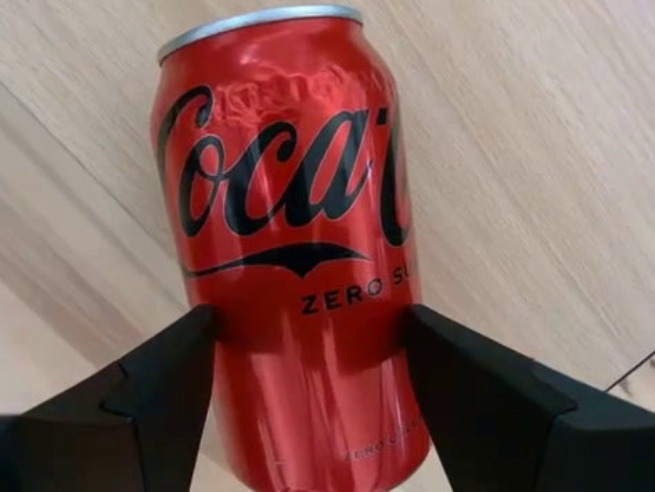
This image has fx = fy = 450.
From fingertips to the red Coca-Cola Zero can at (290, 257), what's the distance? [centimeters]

2

